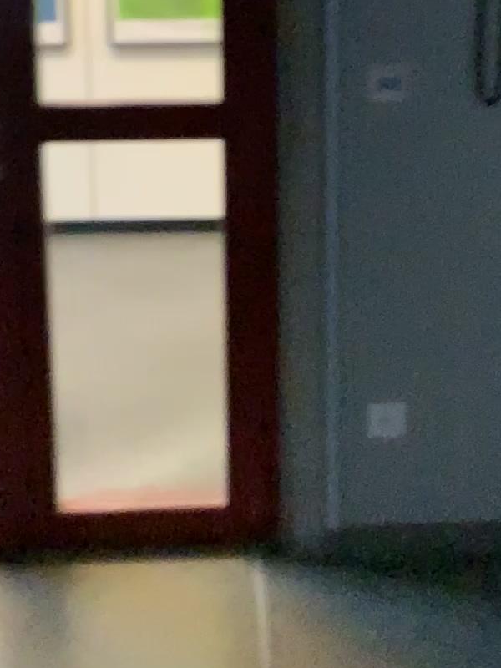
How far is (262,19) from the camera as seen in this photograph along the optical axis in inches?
117

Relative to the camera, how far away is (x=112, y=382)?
4338mm

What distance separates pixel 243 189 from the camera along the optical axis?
309 centimetres

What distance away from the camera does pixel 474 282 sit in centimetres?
313

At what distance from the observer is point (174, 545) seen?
11.0 feet

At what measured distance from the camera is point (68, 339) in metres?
4.74

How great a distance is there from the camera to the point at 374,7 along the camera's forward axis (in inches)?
114

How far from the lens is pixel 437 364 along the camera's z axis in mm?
3204

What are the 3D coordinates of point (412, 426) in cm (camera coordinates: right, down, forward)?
(39, 22, 326)

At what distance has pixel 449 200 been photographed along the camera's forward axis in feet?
10.0
